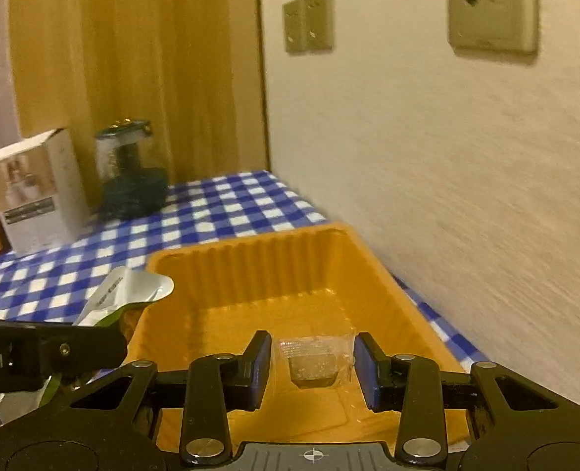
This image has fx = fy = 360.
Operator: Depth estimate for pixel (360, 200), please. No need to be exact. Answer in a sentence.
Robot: Pixel (360, 200) is at a depth of 0.46 metres.
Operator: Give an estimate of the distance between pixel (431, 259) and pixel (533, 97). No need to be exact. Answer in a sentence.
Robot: The distance from pixel (431, 259) to pixel (533, 97) is 0.19 metres.
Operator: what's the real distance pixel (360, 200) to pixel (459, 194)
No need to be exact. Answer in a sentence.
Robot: The actual distance between pixel (360, 200) and pixel (459, 194) is close to 0.18 metres.
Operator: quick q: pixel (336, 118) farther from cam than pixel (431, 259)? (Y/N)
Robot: Y
